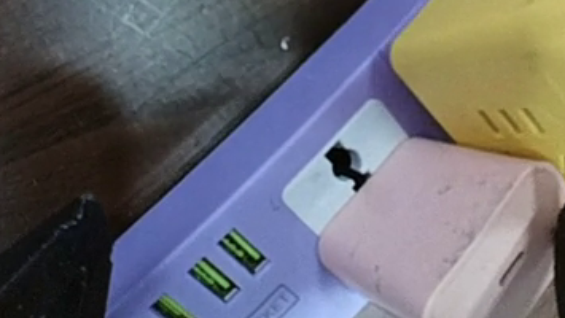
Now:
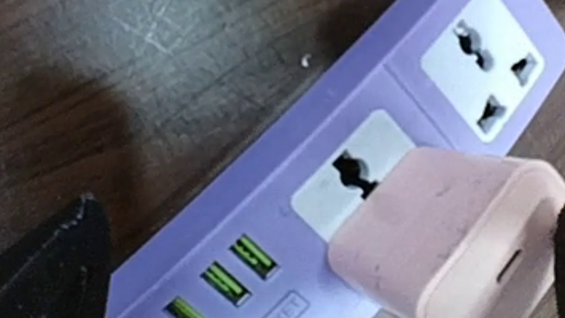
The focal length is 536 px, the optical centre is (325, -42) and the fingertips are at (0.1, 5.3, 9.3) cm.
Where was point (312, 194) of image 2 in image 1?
[303, 187]
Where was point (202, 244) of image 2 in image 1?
[190, 240]
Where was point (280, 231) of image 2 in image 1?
[270, 224]
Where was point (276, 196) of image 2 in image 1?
[266, 190]
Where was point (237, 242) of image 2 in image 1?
[226, 236]
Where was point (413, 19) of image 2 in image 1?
[407, 5]
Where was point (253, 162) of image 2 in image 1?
[240, 153]
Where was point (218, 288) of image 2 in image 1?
[206, 283]
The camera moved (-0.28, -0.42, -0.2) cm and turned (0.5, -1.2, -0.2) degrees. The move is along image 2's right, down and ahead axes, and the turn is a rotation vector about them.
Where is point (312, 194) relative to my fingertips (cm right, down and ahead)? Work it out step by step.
In image 1: (303, 187)
Lens distortion: too large to triangulate
Depth ≈ 11.9 cm
Right of the camera ≈ -0.3 cm
Down from the camera ≈ 5.6 cm
From the fingertips = (right, down, depth) - fingertips = (-0.3, 5.6, 11.9) - (0.1, 5.3, 9.3) = (-0.4, 0.3, 2.6) cm
Is that point where the fingertips would close? no
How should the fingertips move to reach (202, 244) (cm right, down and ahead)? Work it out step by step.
In image 1: (190, 240)
Lens distortion: too large to triangulate
Depth ≈ 10.7 cm
Right of the camera ≈ -2.8 cm
Down from the camera ≈ 6.4 cm
From the fingertips = (right, down, depth) - fingertips = (-2.8, 6.4, 10.7) - (0.1, 5.3, 9.3) = (-2.9, 1.1, 1.4) cm
Is that point where the fingertips would close? maybe
